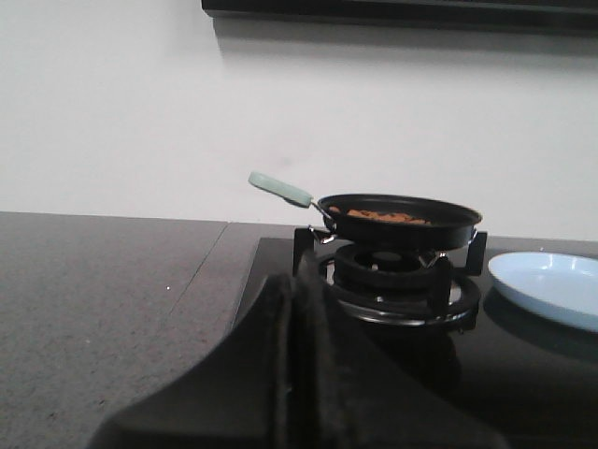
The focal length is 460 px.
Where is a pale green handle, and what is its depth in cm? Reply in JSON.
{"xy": [280, 189], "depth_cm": 42.2}
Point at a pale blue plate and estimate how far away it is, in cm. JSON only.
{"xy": [547, 285], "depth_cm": 51.0}
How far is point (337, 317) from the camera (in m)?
0.099
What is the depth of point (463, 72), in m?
0.709
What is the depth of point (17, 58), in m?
0.705
